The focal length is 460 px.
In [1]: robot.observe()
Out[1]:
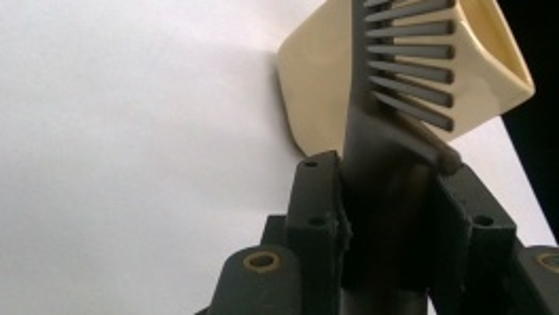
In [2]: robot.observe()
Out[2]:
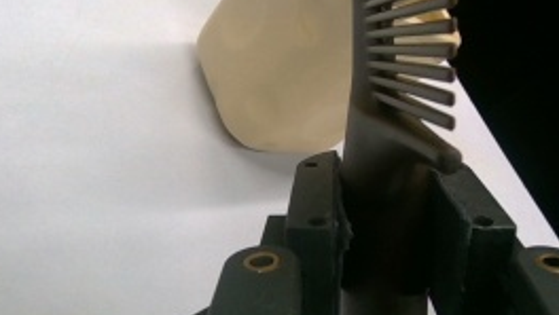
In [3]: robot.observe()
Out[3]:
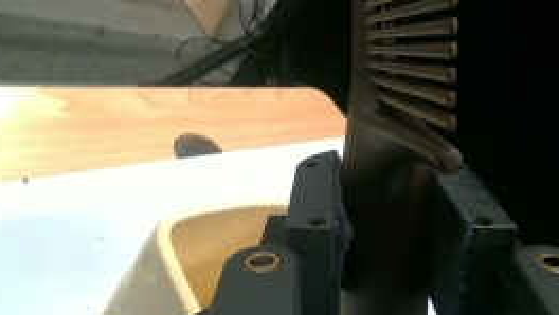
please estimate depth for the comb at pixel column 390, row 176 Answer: 0.089 m.
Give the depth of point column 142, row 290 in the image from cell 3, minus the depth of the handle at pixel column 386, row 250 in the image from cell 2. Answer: 0.092 m.
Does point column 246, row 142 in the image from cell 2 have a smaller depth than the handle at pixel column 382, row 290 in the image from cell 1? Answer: No.
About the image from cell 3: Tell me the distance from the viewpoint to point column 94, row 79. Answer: 1.462 m.
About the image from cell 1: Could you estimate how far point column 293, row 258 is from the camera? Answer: 0.074 m.
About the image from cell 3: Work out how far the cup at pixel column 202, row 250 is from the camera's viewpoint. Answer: 0.214 m.
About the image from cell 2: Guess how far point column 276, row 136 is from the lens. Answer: 0.239 m.
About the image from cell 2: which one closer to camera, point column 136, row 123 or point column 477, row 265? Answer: Point column 477, row 265.
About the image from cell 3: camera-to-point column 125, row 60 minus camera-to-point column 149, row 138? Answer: 1.186 m.
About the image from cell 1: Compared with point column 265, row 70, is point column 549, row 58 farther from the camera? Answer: Yes.
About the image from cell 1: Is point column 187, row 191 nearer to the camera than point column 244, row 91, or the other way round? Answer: Point column 187, row 191.
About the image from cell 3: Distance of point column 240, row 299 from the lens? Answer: 0.065 m.
